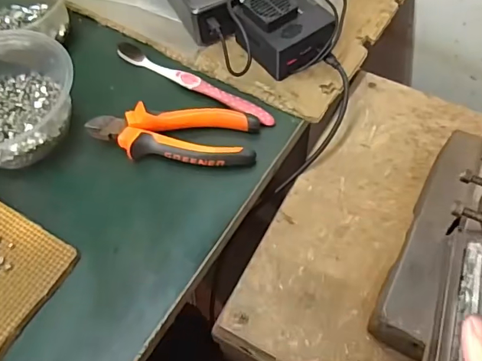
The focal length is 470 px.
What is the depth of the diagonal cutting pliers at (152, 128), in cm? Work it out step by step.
Opposite edges: (90, 119), (256, 131)
Physical size across the view: about 15.3 cm
Size in the image = sqrt((256 - 90)^2 + (131 - 119)^2) = 166 px
Depth = focal length * physical size / size in the image = 470 * 15.3 / 166 = 43.3 cm
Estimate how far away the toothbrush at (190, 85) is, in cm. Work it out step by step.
Opposite edges: (116, 46), (274, 124)
Physical size across the view: about 17.6 cm
Size in the image = sqrt((274 - 116)^2 + (124 - 46)^2) = 176 px
Depth = focal length * physical size / size in the image = 470 * 17.6 / 176 = 47.0 cm
